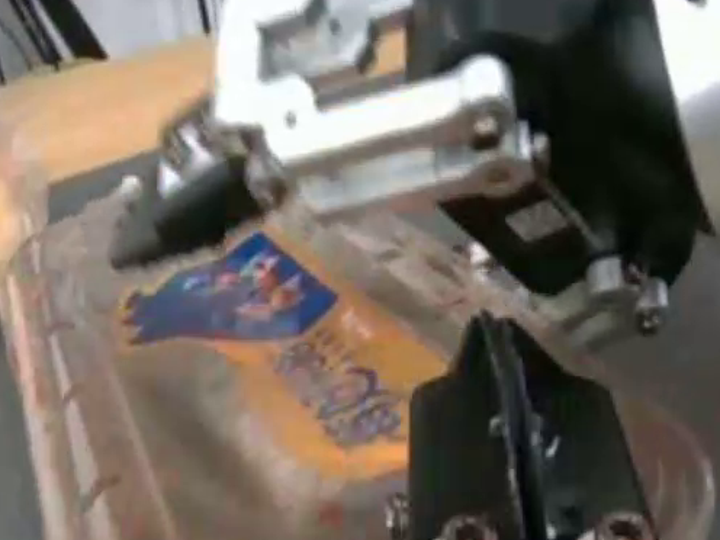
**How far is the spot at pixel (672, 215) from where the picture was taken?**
5.6 inches.

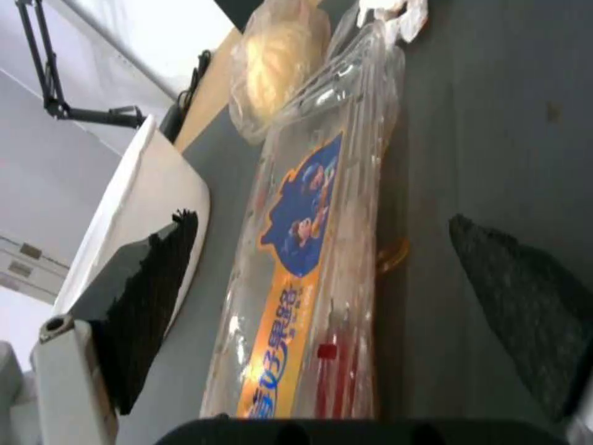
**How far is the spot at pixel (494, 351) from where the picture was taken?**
4.2 inches.

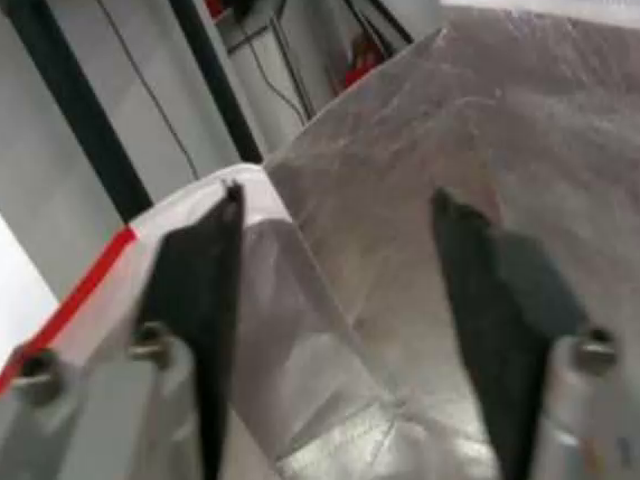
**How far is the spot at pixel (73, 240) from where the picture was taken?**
33.9 inches.

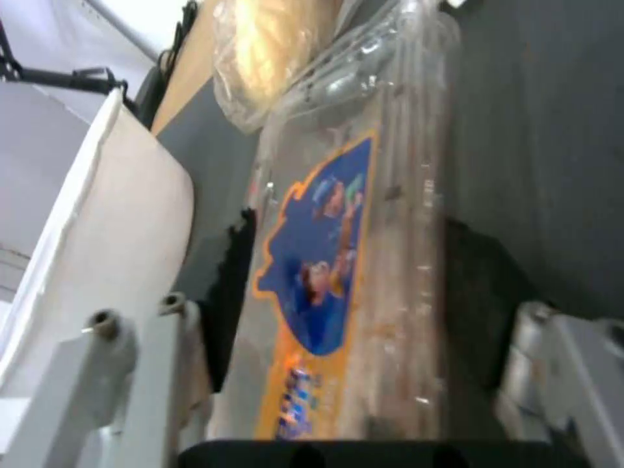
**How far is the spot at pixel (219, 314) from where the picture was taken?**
3.7 inches.

